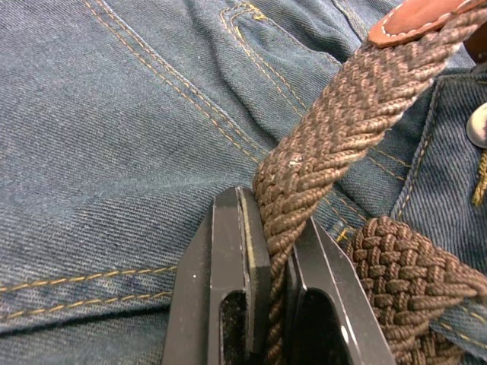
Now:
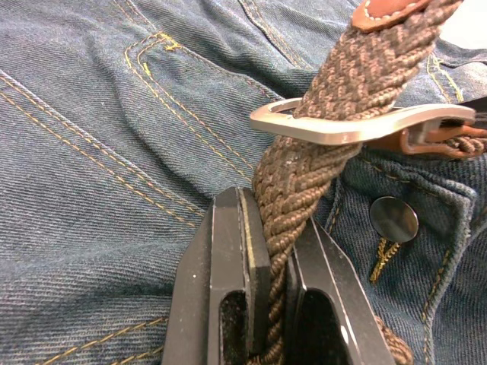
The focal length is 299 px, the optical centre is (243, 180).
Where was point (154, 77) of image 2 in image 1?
[245, 40]
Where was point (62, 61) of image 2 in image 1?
[165, 17]
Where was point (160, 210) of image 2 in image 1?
[246, 156]
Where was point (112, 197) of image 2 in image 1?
[206, 136]
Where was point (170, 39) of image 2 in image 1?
[257, 10]
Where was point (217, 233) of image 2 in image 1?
on the gripper
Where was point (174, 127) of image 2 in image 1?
[264, 84]
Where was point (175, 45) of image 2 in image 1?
[262, 16]
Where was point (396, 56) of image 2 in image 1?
moved
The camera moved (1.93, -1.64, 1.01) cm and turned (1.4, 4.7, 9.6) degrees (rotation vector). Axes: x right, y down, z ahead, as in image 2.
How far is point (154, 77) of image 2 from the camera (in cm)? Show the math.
Match in image 1: (245, 40)
Lens distortion: small
With the camera's turn undone = (245, 40) rotated by (-1.4, -4.7, -9.6) degrees = (198, 52)
Parallax in x = 198 − 154 = 44 px
Pixels from centre = 198 − 243 = -45 px
Depth = (focal length × move right − pixels from centre × move ahead) / parallax = (299 × 1.93 − (-45) × 1.01) / 44 = (577.07 − (-45.45)) / 44 = 622.52 / 44 = 14.1 cm
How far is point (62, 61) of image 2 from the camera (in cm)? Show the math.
Match in image 1: (165, 17)
Lens distortion: small
With the camera's turn undone = (165, 17) rotated by (-1.4, -4.7, -9.6) degrees = (113, 39)
Parallax in x = 113 − 62 = 51 px
Pixels from centre = 113 − 243 = -130 px
Depth = (focal length × move right − pixels from centre × move ahead) / parallax = (299 × 1.93 − (-130) × 1.01) / 51 = (577.07 − (-131.3)) / 51 = 708.37 / 51 = 13.9 cm
